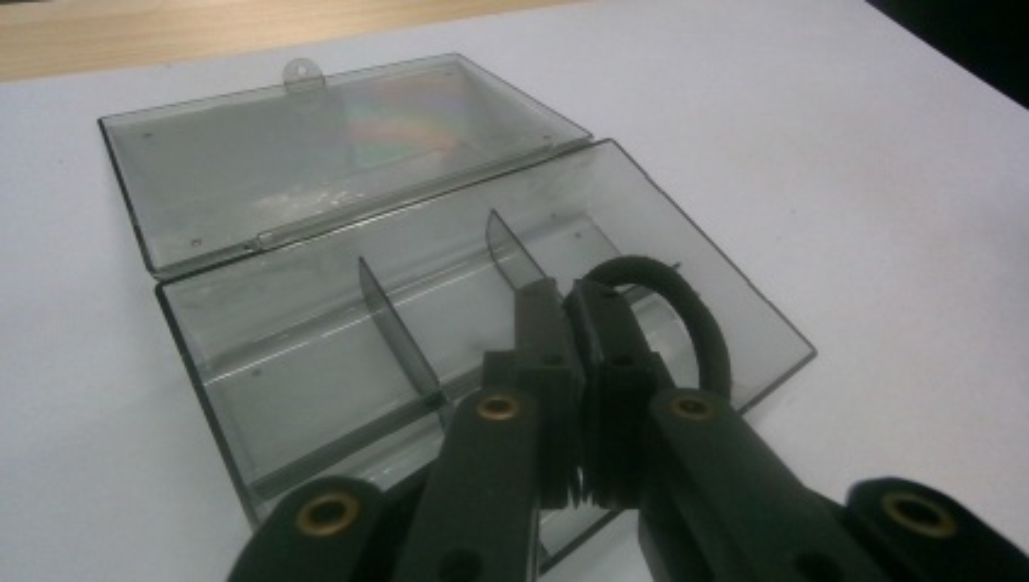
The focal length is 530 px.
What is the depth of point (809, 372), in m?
0.24
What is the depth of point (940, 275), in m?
0.30
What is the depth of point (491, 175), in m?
0.21
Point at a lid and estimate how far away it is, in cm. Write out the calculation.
Position in the image: (316, 146)
Endpoints: (128, 201), (509, 84)
Apparent span = sqrt((509 - 128)**2 + (201 - 84)**2) = 399 px
True span ~ 19.8 cm
Depth = focal length * true span / apparent span = 530 * 19.8 / 399 = 26.3 cm
